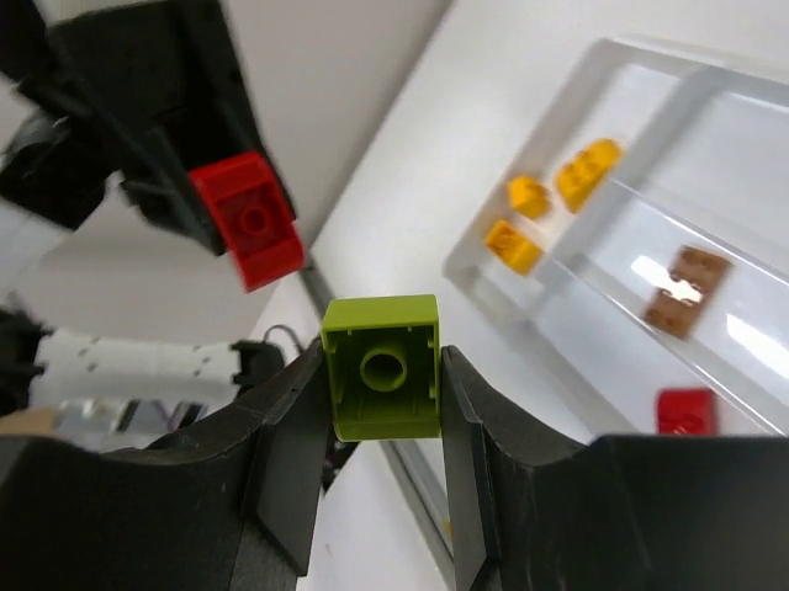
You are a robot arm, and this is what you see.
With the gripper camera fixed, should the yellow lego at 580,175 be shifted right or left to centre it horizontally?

Left.

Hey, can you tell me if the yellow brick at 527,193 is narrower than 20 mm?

No.

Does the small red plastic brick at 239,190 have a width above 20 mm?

Yes.

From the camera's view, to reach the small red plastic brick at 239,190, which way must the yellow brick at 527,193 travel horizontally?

Left.

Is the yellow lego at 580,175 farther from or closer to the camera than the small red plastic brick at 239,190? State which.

Farther.

